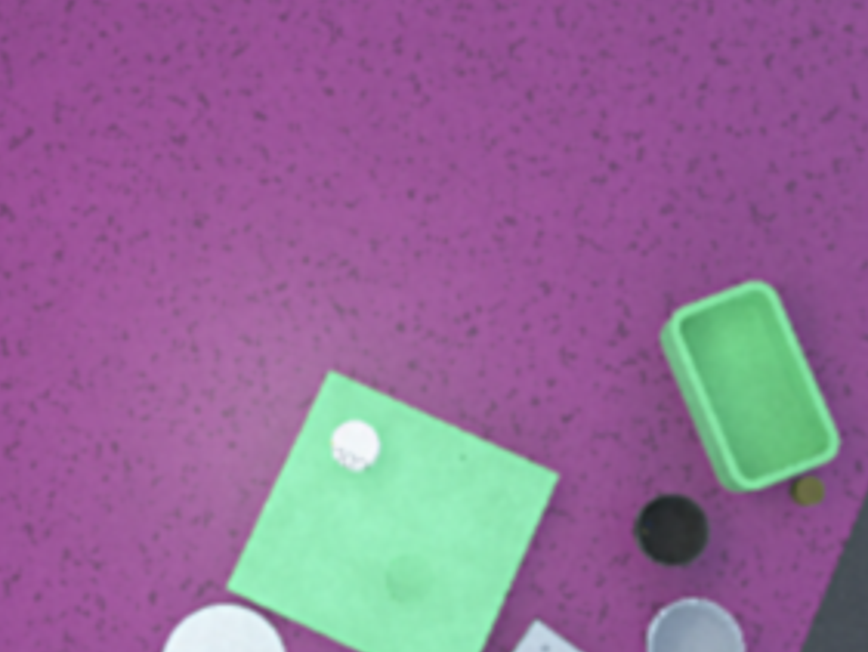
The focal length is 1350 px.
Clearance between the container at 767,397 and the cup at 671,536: 0.034m
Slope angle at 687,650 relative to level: 0 deg
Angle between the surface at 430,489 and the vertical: 90 deg
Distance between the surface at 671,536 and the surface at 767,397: 0.136m
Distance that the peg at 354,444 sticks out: 0.035m
